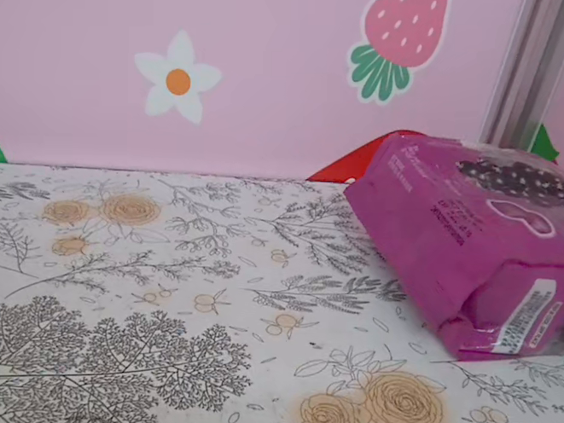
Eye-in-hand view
The image puts pixel (206, 205) at a depth of 416 millimetres.
The image puts pixel (199, 348) at a depth of 290 millimetres.
The image puts pixel (235, 258) at a depth of 363 millimetres.
